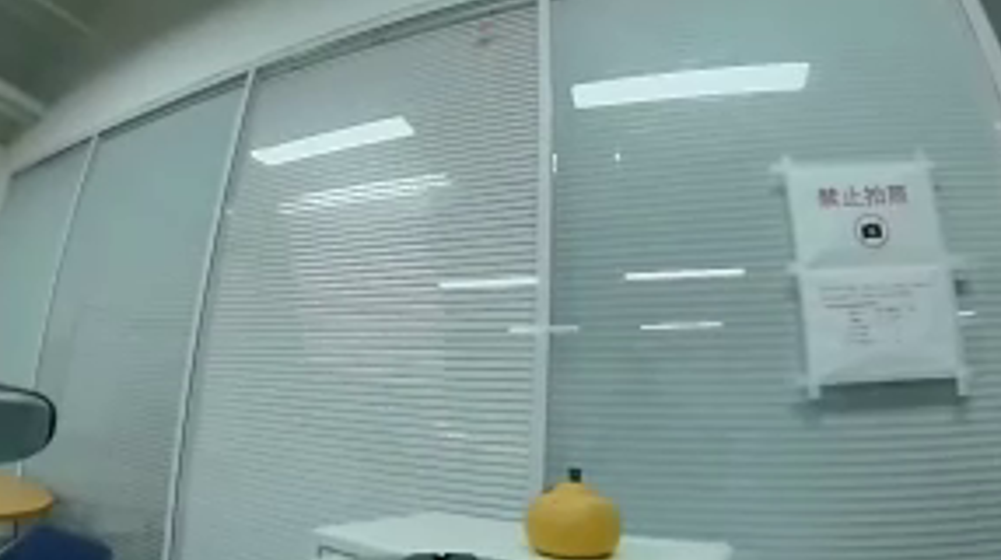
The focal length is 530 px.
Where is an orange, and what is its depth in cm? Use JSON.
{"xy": [575, 523], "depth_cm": 46.9}
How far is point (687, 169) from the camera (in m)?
1.062
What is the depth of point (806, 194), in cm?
93.7
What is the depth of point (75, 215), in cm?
208.7
